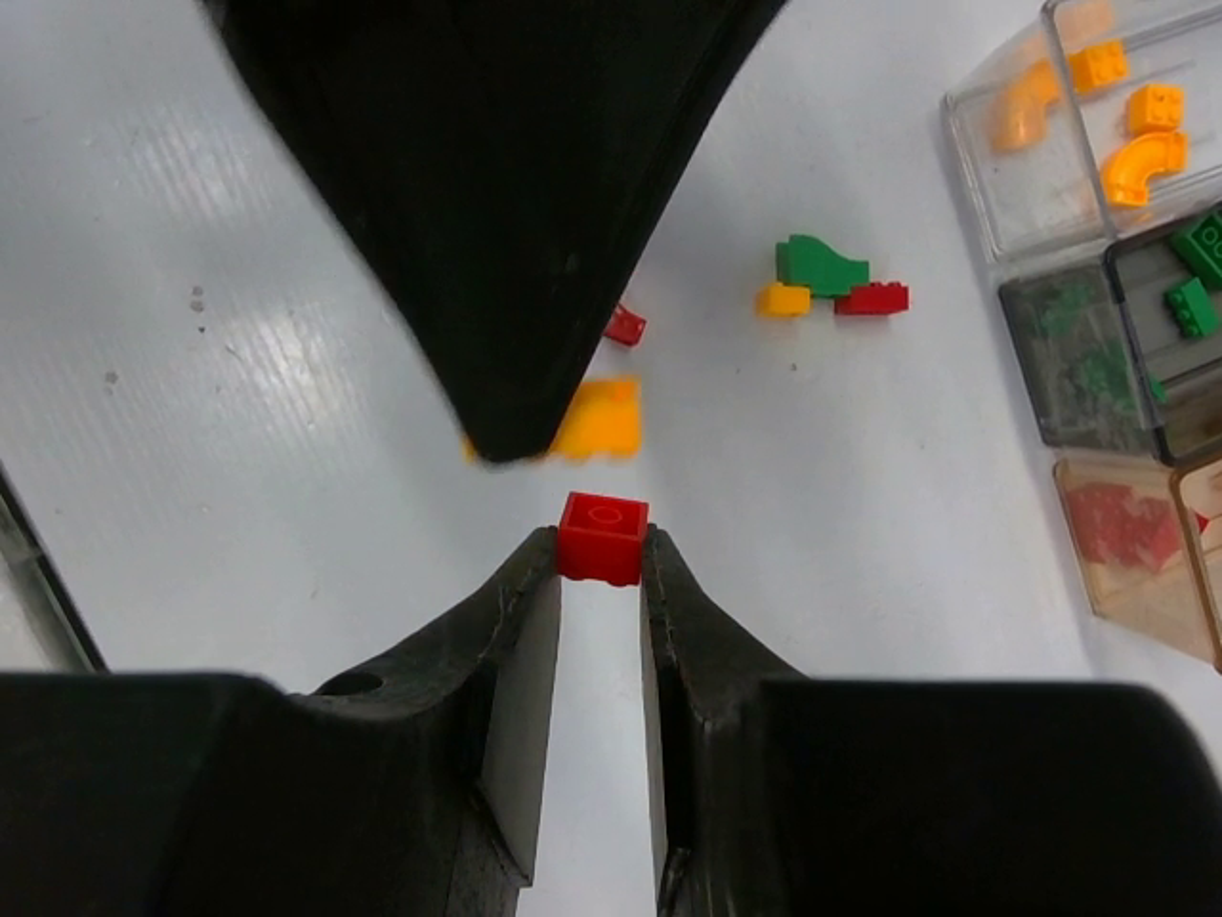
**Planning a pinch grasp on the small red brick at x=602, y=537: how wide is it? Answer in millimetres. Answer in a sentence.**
The width across the small red brick at x=602, y=537 works out to 16 millimetres.

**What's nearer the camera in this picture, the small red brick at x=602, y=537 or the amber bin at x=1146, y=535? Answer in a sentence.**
Comparing the small red brick at x=602, y=537 and the amber bin at x=1146, y=535, the smaller distance from the camera belongs to the small red brick.

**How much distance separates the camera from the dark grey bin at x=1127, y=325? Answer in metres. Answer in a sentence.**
The distance between the lens and the dark grey bin at x=1127, y=325 is 0.248 metres.

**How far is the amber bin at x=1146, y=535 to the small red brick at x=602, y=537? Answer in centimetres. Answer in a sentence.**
The Euclidean distance from the amber bin at x=1146, y=535 to the small red brick at x=602, y=537 measures 24.2 centimetres.

